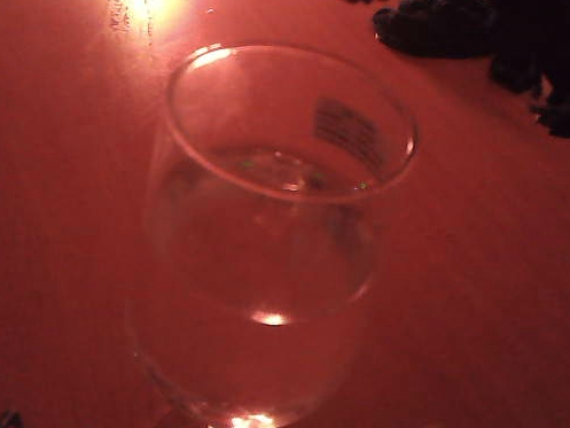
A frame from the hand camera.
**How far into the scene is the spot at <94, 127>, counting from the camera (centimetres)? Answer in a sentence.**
The spot at <94, 127> is at a depth of 43.2 centimetres.

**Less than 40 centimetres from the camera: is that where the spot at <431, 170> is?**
No

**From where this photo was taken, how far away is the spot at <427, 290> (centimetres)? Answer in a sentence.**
The camera sees the spot at <427, 290> at a depth of 38.0 centimetres.

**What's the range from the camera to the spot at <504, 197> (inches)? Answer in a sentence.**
The spot at <504, 197> is at a depth of 18.6 inches.

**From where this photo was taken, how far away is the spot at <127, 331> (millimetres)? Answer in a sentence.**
From the lens, the spot at <127, 331> is about 312 millimetres away.

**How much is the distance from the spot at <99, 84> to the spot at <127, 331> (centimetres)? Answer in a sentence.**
A straight line from the spot at <99, 84> to the spot at <127, 331> would be 25.9 centimetres long.

